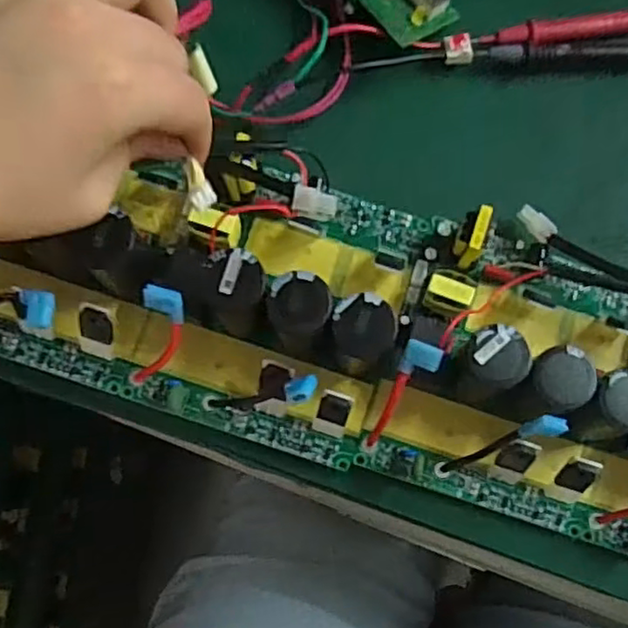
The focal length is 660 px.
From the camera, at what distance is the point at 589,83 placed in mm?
370

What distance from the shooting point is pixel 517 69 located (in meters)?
0.373

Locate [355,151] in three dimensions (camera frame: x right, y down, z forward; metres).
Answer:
(0.024, -0.087, 0.379)

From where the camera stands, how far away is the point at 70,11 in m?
0.234

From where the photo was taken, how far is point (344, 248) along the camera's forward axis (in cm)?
35.5

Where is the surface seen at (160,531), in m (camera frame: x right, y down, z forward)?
(-0.234, 0.337, 0.992)

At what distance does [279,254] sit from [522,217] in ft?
0.422

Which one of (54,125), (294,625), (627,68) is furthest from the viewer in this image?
(294,625)

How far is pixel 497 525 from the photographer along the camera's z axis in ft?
1.085

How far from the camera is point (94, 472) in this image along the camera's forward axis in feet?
3.147

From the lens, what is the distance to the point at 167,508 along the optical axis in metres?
1.001

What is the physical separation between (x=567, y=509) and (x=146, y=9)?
28.9 cm

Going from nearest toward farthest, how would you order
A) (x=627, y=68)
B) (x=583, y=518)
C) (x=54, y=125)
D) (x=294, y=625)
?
1. (x=54, y=125)
2. (x=583, y=518)
3. (x=627, y=68)
4. (x=294, y=625)

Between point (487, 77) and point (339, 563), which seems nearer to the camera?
point (487, 77)

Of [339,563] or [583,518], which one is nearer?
[583,518]

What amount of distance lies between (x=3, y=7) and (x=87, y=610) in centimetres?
89.5

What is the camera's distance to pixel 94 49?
23.1 cm

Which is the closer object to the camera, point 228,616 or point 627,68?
point 627,68

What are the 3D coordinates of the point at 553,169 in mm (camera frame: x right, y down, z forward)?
(129, -75, 361)

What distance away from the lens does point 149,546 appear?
3.213 feet

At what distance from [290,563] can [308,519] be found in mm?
34

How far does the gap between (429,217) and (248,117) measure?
10.8cm

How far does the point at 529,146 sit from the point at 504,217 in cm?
4.1
